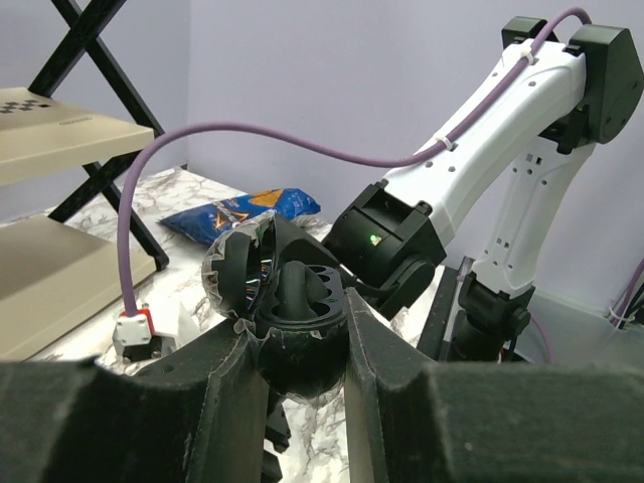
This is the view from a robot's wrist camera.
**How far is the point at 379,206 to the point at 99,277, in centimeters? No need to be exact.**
44

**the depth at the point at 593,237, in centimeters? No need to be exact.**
72

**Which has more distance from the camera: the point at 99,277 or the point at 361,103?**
point at 361,103

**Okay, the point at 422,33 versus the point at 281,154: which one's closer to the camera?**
point at 422,33

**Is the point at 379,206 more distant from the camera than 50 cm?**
No

